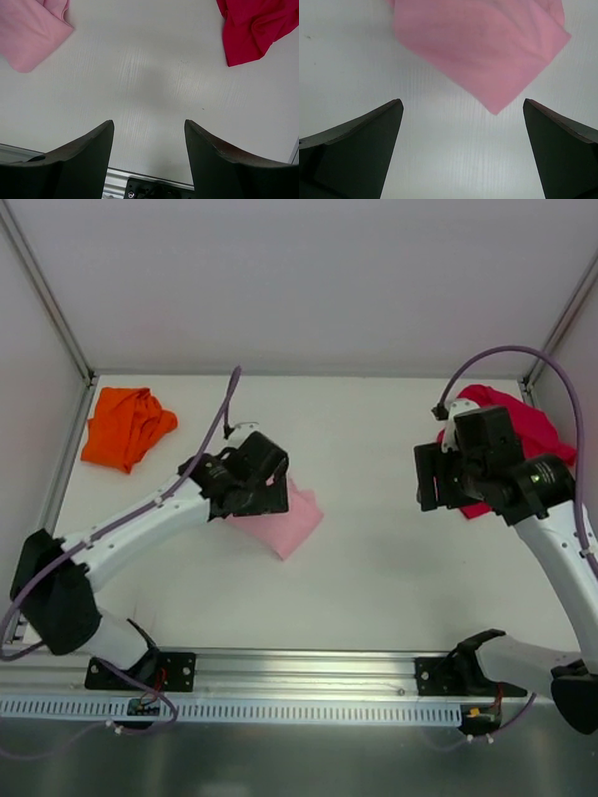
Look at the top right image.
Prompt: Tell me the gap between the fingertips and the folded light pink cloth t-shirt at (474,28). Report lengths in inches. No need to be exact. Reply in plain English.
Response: 6 in from the fingertips.

